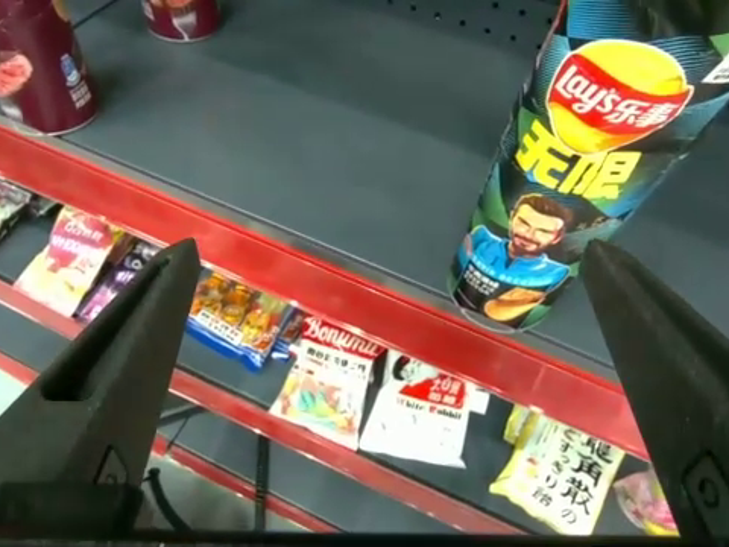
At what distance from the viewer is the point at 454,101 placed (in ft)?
1.39

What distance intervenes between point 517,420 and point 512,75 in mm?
458

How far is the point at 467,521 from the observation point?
25.77 inches

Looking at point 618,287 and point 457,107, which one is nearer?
point 618,287

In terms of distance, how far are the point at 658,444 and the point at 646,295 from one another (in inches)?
1.17

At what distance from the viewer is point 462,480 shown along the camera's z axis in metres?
0.65

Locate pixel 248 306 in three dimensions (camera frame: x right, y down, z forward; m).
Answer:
(-0.171, 0.048, 0.721)

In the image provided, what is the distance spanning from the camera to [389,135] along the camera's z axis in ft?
1.28

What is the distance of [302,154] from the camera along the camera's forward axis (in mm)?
368

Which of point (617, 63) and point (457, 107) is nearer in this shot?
point (617, 63)

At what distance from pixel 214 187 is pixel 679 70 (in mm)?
274

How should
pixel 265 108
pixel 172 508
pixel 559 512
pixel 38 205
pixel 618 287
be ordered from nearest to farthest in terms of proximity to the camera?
pixel 618 287 < pixel 265 108 < pixel 559 512 < pixel 38 205 < pixel 172 508

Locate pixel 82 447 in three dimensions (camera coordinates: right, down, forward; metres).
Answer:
(-0.041, 0.025, 0.071)

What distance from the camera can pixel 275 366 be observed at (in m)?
0.70

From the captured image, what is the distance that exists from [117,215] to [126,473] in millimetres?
310

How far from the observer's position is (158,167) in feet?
1.14

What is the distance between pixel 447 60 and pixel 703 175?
237 millimetres

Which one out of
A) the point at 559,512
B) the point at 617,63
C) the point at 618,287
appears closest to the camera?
the point at 618,287

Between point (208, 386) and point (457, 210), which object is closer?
point (457, 210)

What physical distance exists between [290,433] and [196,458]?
17.67 inches

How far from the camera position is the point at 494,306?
0.897 feet

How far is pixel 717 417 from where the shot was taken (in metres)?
0.08

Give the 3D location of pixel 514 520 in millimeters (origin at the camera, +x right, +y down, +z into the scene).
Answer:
(189, 313, 636)
